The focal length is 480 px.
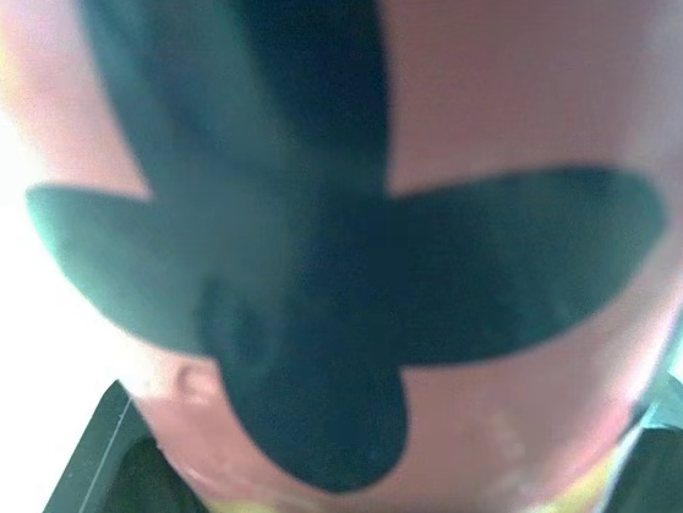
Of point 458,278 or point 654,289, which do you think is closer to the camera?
point 458,278

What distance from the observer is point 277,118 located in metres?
0.057

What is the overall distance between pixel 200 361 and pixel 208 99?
37mm

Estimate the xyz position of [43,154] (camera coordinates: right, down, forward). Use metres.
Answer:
(-0.043, -0.015, 0.068)

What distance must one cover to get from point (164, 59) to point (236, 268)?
1.05 inches

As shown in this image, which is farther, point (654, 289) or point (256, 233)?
point (654, 289)

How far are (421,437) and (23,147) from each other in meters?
0.072

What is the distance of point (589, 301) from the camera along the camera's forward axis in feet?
0.235

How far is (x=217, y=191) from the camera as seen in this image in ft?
0.198

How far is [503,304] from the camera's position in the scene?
63 mm

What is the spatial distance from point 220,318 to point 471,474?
0.045 m

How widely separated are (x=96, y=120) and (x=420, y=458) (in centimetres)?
6.5

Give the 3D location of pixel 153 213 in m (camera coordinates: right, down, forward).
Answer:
(-0.025, -0.006, 0.063)

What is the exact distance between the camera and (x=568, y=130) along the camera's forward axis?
0.201 feet

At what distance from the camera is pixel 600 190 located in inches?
2.59

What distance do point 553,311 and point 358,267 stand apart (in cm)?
2.9

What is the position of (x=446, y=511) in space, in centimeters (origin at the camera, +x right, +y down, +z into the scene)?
(1.7, 4.1, 7.7)

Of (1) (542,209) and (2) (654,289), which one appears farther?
(2) (654,289)

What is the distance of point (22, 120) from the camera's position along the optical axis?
0.225 ft

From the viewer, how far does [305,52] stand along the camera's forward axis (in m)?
0.054

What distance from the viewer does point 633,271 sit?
0.082 meters
